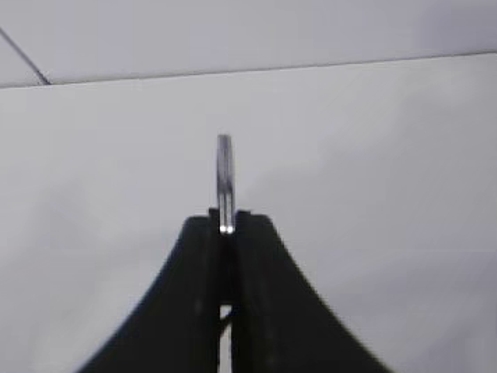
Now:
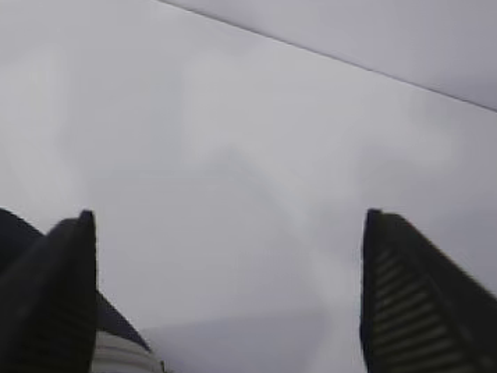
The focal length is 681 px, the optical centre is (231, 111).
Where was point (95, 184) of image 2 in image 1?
[78, 293]
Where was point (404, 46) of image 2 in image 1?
[326, 31]
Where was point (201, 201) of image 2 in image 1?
hidden
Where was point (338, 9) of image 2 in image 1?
[249, 21]
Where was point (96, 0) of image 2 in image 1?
[27, 108]
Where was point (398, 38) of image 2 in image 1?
[317, 25]
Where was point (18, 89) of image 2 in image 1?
out of view
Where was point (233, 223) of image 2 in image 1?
hidden
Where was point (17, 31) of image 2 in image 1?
out of view
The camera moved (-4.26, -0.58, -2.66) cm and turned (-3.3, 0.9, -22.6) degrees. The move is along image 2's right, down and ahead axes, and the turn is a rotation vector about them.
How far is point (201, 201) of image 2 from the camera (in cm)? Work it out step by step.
Match in image 1: hidden, so can't triangulate
Depth ≈ 43.9 cm
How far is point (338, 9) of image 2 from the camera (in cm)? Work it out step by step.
Match in image 1: (249, 21)
Lens distortion: small
With the camera's turn undone = (249, 21) rotated by (3.3, -0.9, 22.6) degrees = (280, -6)
Parallax in x = 280 − 338 = -58 px
Pixels from centre = 280 − 231 = 49 px
Depth = (focal length × move right − pixels from centre × move ahead) ÷ parallax = (681 × (-4.26) − 49 × (-2.66)) ÷ (-58) = (-2901.06 − (-130.34)) ÷ (-58) = -2770.72 ÷ (-58) = 47.8 cm
